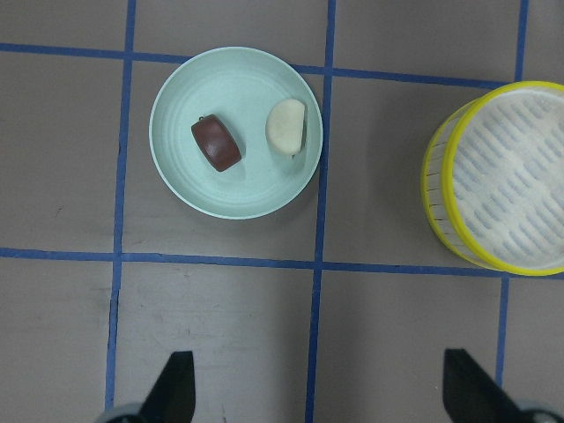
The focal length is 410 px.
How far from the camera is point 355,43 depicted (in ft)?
1.663

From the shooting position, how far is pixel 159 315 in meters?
0.492

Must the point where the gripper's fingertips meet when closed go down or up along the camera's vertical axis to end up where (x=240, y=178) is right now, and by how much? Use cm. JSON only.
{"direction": "up", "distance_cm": 9.8}

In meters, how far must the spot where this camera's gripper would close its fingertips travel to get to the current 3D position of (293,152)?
0.337

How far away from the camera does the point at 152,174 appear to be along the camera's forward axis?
1.612 ft

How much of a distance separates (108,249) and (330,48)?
14.37 inches

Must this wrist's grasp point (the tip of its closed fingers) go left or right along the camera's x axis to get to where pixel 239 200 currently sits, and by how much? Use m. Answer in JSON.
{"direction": "left", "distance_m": 0.068}

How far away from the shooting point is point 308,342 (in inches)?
19.83

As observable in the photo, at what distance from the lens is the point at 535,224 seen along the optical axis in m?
0.494

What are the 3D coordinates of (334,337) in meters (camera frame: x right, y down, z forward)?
(0.060, 0.158, 0.506)

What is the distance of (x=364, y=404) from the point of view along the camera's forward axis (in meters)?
0.508

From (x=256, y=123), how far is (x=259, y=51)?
83 millimetres

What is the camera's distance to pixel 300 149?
49.7 cm

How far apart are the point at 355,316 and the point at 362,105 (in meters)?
0.264

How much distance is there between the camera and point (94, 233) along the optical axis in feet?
1.597

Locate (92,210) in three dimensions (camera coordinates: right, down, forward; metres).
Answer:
(-0.231, -0.001, 0.486)

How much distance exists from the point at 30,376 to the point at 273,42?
19.57 inches

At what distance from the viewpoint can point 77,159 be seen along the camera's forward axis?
19.10 inches

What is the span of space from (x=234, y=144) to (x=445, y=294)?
32.0cm

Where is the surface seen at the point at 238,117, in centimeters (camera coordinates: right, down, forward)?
(-5.8, -11.3, 49.6)

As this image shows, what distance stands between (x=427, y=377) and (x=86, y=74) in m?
0.560

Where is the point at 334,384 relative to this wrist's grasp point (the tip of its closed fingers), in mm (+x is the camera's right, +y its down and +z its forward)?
(48, 157, 345)

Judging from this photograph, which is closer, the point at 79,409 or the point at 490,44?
the point at 79,409
